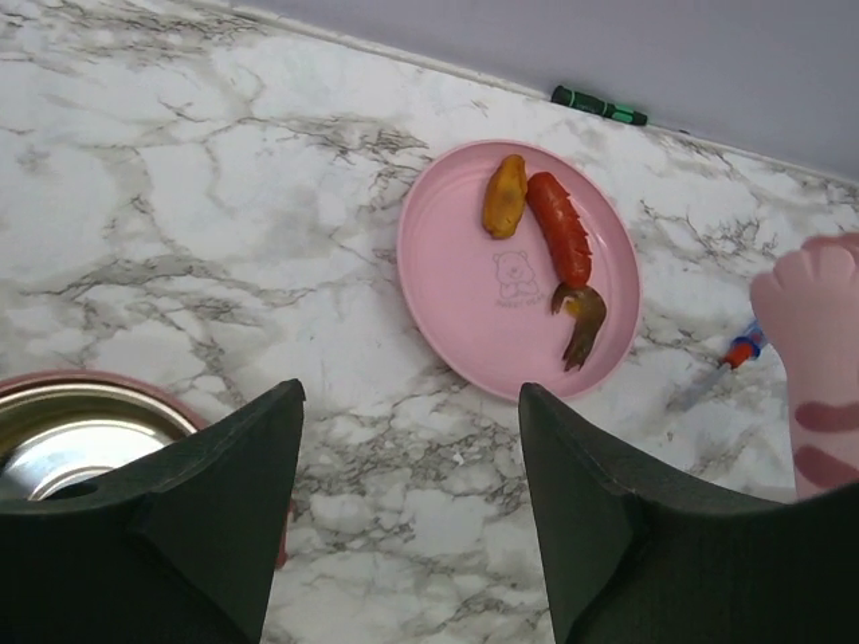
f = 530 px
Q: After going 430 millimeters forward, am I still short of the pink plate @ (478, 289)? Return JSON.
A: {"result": false}
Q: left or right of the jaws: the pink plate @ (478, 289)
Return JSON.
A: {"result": "right"}
